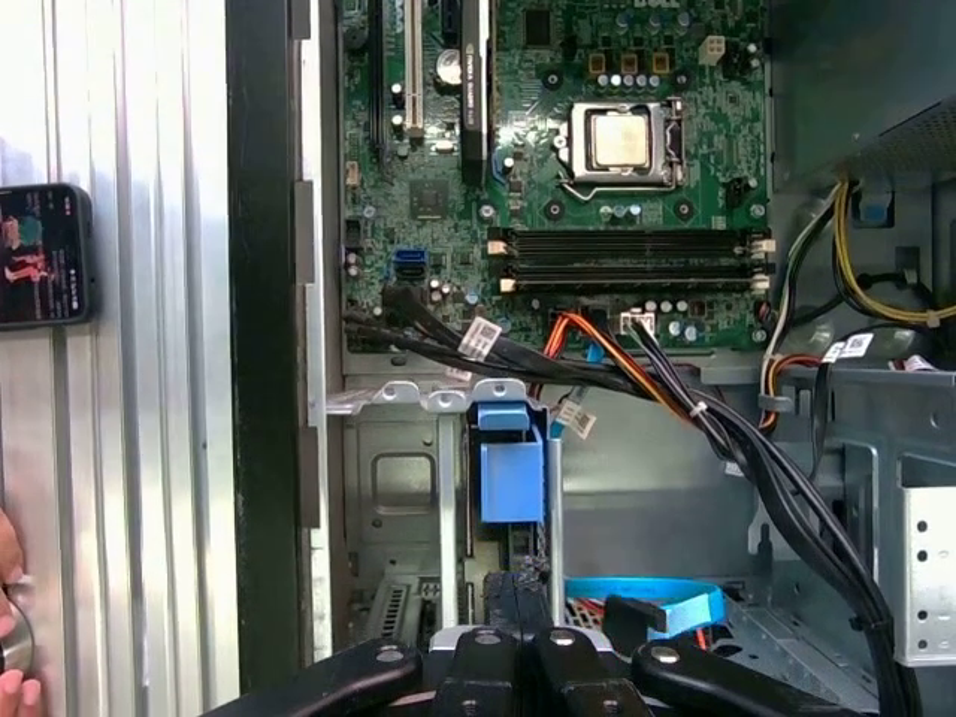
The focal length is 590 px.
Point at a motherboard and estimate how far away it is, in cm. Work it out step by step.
Position in the image: (559, 156)
Endpoints: (344, 175), (765, 175)
Apparent span = 765 − 344 = 421 px
Actual span ≈ 24.2 cm
Depth = focal length × actual span ÷ apparent span = 590 × 24.2 ÷ 421 = 33.9 cm
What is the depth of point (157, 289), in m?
0.345
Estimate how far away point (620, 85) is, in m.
0.334
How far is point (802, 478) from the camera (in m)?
0.263
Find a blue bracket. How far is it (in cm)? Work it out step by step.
Position in the image: (513, 466)
Endpoints: (510, 403), (513, 521)
Apparent span = √((513 − 510)² + (521 − 403)²) = 118 px
Actual span ≈ 4.0 cm
Depth = focal length × actual span ÷ apparent span = 590 × 4.0 ÷ 118 = 20.0 cm
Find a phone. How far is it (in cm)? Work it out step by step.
Position in the image: (45, 217)
Endpoints: (44, 186), (46, 324)
Apparent span = √((46 − 44)² + (324 − 186)²) = 138 px
Actual span ≈ 7.8 cm
Depth = focal length × actual span ÷ apparent span = 590 × 7.8 ÷ 138 = 33.3 cm
